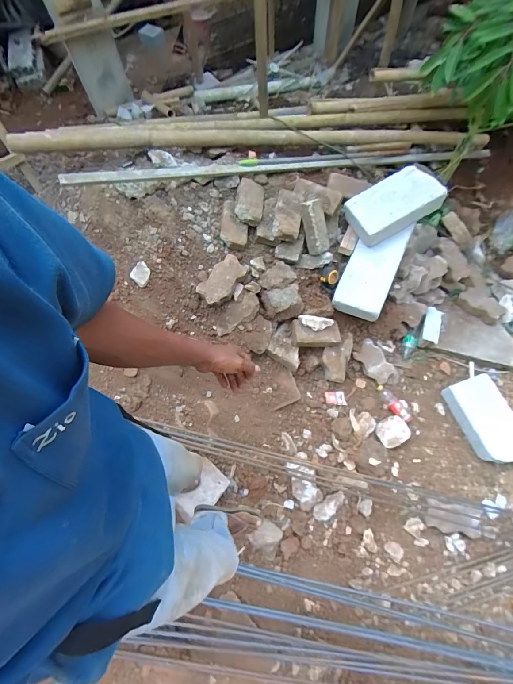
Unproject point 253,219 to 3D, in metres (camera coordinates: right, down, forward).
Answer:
(-0.012, -0.512, 1.427)

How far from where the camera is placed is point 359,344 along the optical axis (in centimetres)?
162.3

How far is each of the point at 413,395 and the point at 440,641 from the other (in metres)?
0.941

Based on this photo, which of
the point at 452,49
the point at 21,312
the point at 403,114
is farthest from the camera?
the point at 403,114

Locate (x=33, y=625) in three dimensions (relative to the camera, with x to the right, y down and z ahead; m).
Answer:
(-0.179, 0.227, 0.273)

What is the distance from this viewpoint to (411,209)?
1405 mm

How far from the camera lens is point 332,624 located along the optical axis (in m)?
1.150

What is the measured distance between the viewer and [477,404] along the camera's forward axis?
161.8 cm

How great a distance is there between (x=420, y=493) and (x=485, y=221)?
68.09 inches

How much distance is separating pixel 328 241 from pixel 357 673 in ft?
5.320

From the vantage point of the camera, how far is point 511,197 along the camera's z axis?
7.211ft

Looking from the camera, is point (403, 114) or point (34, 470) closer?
point (34, 470)

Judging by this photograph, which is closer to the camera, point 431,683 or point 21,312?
point 21,312

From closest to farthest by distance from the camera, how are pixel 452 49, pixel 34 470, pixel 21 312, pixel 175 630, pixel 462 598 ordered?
pixel 21 312, pixel 34 470, pixel 175 630, pixel 462 598, pixel 452 49

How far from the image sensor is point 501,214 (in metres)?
2.191

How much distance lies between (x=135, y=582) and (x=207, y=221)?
1.298 m

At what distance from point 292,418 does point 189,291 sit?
2.357 feet

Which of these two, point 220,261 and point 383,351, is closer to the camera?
point 220,261

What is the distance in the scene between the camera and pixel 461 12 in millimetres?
1412

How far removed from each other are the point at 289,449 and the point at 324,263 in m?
0.826

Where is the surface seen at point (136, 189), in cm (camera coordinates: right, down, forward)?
(-49.1, -62.3, 139.4)

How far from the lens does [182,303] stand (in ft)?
4.551

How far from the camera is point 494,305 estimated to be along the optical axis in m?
1.825
